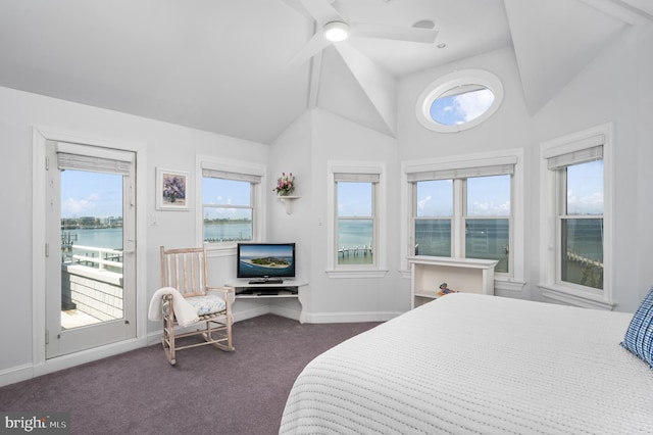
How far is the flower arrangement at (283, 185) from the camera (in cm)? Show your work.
Edge pixels: (283, 172), (283, 196)
Actual size ≈ 31.5 cm
Size in the image = 196 - 172 = 24 px
Focal length ≈ 340 px
Distance from the camera = focal length * actual size / size in the image = 340 * 31.5 / 24 = 446.2 cm
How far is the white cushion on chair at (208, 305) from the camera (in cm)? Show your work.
Edge pixels: (191, 305), (225, 301)
Actual size ≈ 33.3 cm
Size in the image = sqrt((225 - 191)^2 + (305 - 301)^2) = 34 px
Distance from the camera = focal length * actual size / size in the image = 340 * 33.3 / 34 = 333.0 cm
